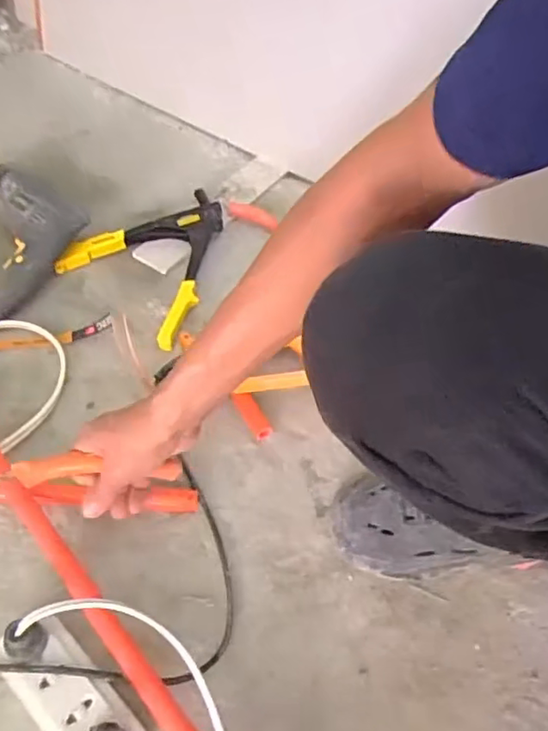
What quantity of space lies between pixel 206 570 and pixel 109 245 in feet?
1.606

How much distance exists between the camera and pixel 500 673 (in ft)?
1.802

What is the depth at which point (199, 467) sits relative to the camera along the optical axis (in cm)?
64.5

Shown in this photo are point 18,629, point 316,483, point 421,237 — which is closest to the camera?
point 421,237

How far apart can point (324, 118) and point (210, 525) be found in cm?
105.4

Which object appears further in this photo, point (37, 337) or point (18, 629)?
point (37, 337)

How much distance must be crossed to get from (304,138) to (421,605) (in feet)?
3.707

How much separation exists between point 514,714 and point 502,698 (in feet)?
0.047

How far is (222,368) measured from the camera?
454mm

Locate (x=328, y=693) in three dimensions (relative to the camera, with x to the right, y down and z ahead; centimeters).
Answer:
(5.0, 30.2, 53.1)

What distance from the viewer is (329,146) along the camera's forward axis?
4.720 feet

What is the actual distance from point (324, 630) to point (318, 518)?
0.380ft

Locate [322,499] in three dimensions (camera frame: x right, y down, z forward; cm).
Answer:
(5.4, 15.0, 64.7)

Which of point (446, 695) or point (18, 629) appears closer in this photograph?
point (18, 629)

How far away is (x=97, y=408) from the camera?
2.265ft

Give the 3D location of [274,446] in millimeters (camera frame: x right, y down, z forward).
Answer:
(0, 96, 681)

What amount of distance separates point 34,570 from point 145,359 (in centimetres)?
28.0

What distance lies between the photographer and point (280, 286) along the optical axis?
0.415 metres

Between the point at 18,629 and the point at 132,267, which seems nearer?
the point at 18,629

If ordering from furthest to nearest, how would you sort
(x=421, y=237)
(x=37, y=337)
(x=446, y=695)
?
(x=37, y=337) > (x=446, y=695) > (x=421, y=237)

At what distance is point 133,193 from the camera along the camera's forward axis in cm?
100.0

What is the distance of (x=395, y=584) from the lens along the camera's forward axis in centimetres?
59.8

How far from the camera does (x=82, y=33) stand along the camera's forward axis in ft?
3.565
